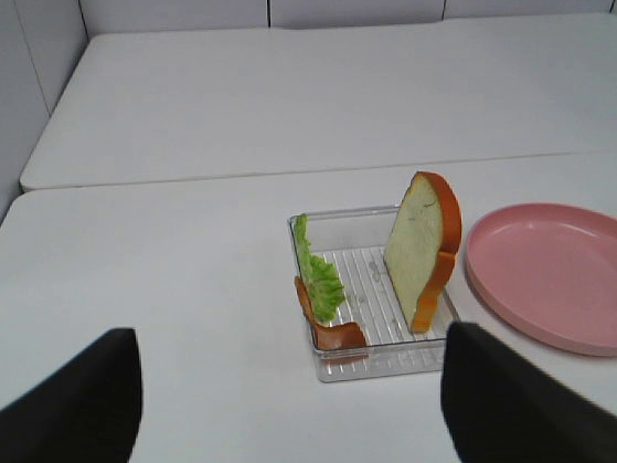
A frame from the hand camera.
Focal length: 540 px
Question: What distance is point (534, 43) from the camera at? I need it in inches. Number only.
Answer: 45

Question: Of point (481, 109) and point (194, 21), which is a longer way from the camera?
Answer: point (194, 21)

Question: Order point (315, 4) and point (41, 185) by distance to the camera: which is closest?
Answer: point (41, 185)

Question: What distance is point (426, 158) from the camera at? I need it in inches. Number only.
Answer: 31

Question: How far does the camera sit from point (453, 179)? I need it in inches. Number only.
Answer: 29

